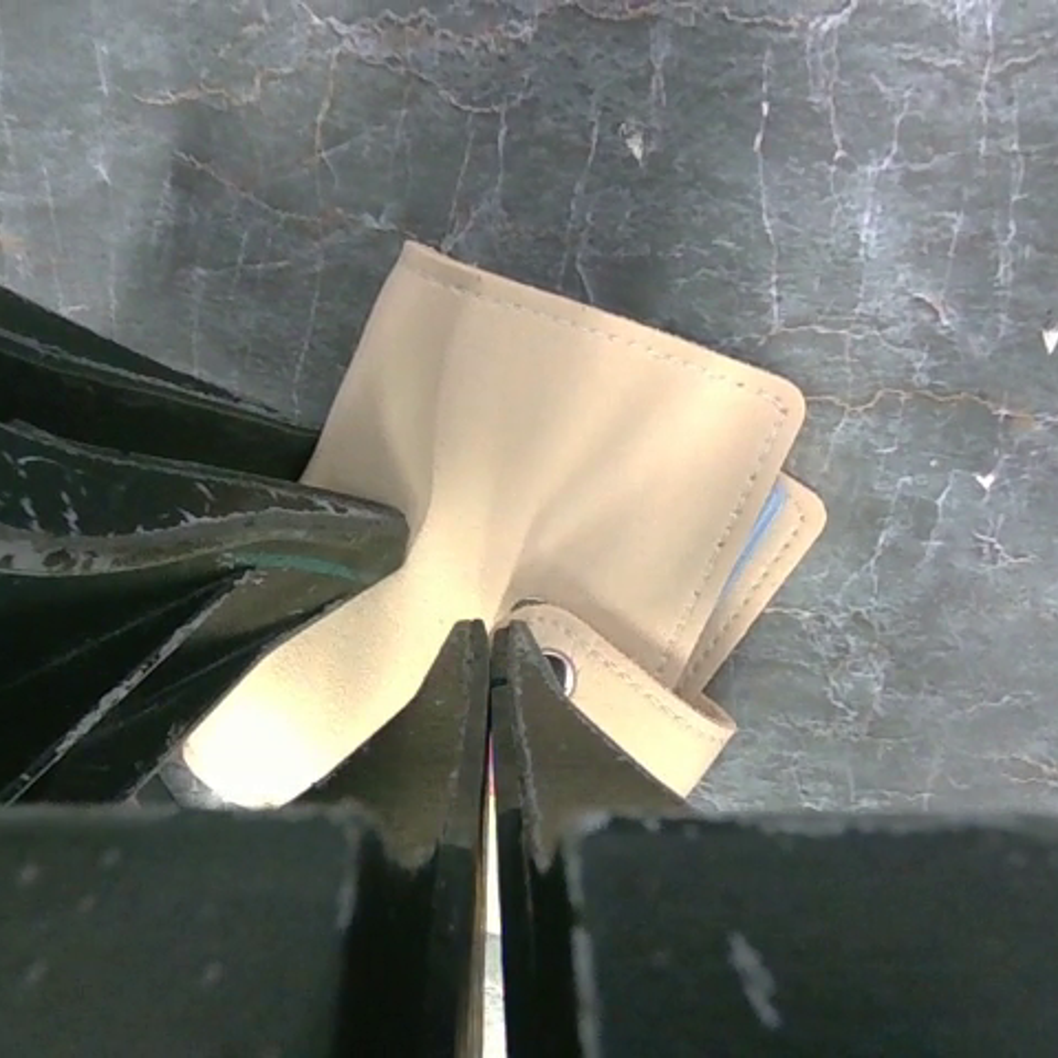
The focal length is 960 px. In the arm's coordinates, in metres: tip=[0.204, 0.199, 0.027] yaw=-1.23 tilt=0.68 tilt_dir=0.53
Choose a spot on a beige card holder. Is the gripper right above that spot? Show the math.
Beige card holder: pixel (567, 441)
Where the gripper would land: (513, 595)
Offset right in the image: about 0.011 m
Offset up in the image: about 0.030 m
Image right, in the arm's axes = (cos(yaw), sin(yaw)) = (cos(-1.23), sin(-1.23)) = (0.334, -0.942)
Image up, in the arm's axes = (-sin(yaw), cos(yaw)) = (0.942, 0.334)
Move = offset right * image right + offset up * image up = 0.011 * (0.334, -0.942) + 0.030 * (0.942, 0.334) = (0.032, 0.000) m
Goal = tip + move = (0.204, 0.199) + (0.032, 0.000) = (0.236, 0.199) m
Distance to move = sqrt(0.032^2 + 0.000^2) = 0.032 m
Lined up (within 0.02 m)? 0.032 >= 0.02, so no
